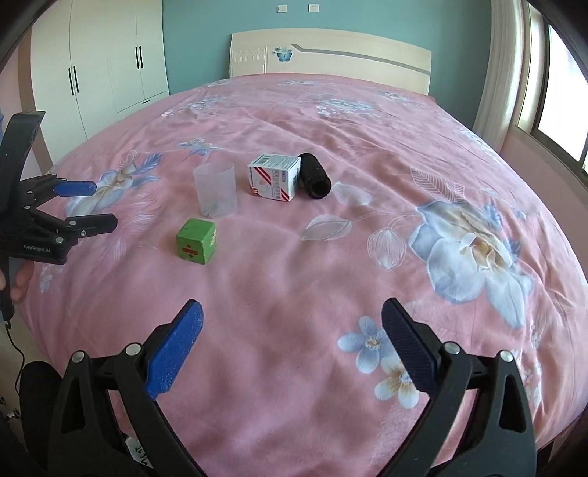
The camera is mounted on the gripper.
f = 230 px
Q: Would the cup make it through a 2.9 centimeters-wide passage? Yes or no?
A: No
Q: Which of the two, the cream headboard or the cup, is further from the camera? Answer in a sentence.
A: In this photo, of the cream headboard and the cup, the more distant one is the cream headboard.
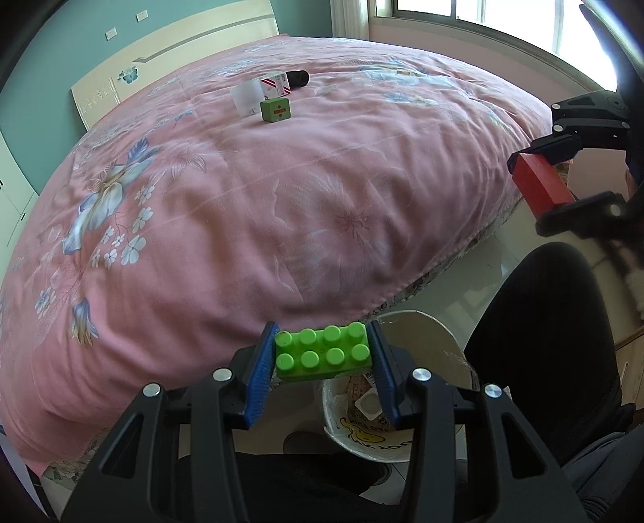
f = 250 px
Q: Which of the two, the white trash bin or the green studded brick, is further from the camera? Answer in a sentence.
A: In this photo, of the white trash bin and the green studded brick, the more distant one is the white trash bin.
